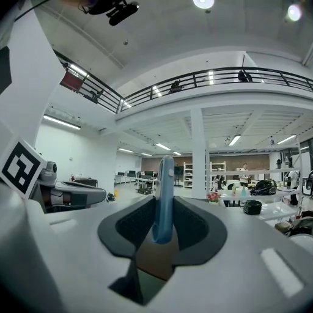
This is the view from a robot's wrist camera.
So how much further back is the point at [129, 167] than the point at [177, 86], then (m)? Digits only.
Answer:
4.4
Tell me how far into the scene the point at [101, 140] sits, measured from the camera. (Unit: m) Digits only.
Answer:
3.5
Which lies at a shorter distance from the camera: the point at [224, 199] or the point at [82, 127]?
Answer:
point at [224, 199]
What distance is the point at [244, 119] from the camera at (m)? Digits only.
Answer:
1.8
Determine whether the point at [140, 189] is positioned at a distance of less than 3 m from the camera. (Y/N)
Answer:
N
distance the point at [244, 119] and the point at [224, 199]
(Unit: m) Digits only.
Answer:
2.3
